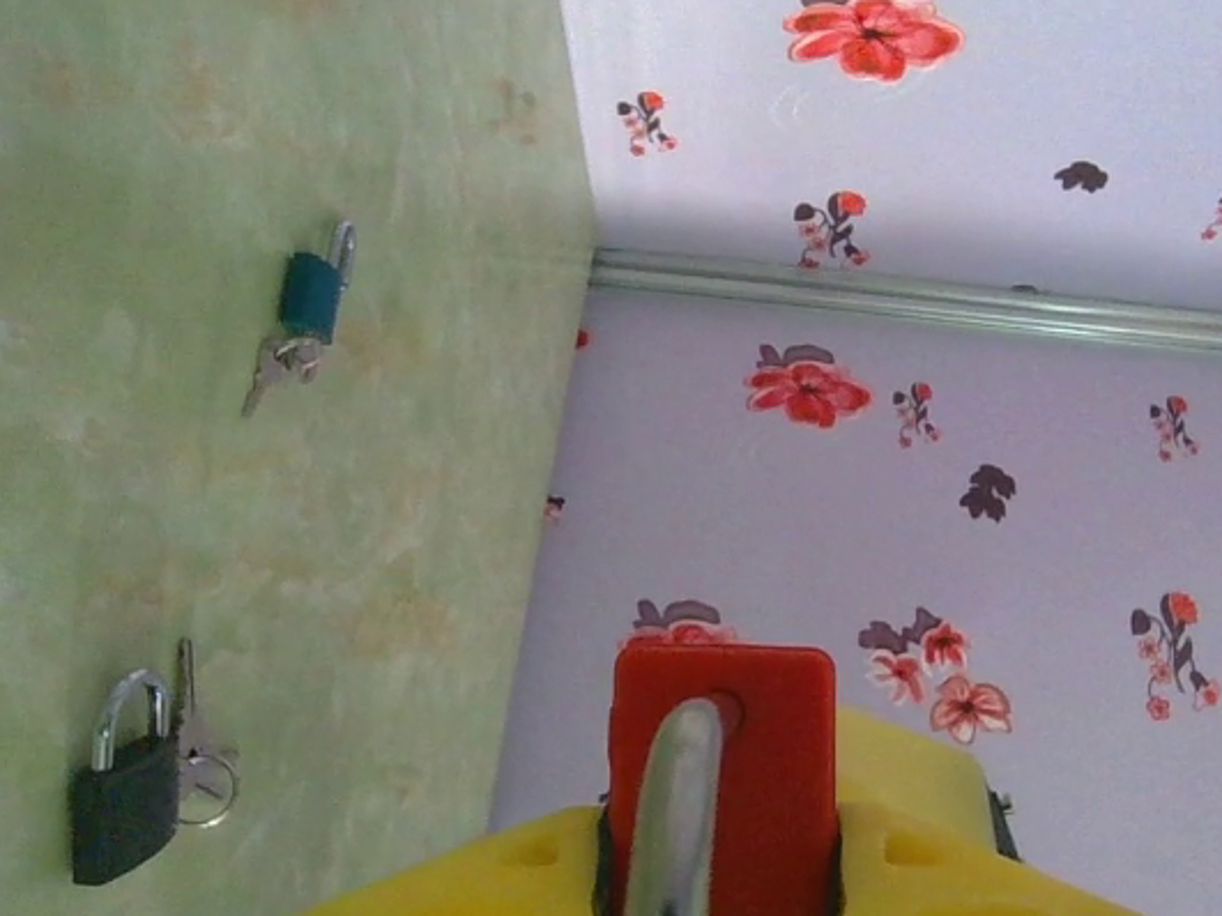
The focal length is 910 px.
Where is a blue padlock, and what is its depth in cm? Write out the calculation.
Location: (318, 279)
Endpoints: (286, 271), (346, 286)
Apparent span = √((346 - 286)² + (286 - 271)²) = 62 px
Real span ≈ 2.1 cm
Depth = focal length × real span / apparent span = 910 × 2.1 / 62 = 30.8 cm
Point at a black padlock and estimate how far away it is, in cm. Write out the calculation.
Location: (123, 795)
Endpoints: (124, 677), (124, 873)
Apparent span = 873 - 677 = 196 px
Real span ≈ 4.9 cm
Depth = focal length × real span / apparent span = 910 × 4.9 / 196 = 22.8 cm
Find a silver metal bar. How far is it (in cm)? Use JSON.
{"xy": [666, 912], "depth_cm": 6.4}
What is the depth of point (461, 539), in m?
0.528
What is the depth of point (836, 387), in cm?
85.6
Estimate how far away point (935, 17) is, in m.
0.601
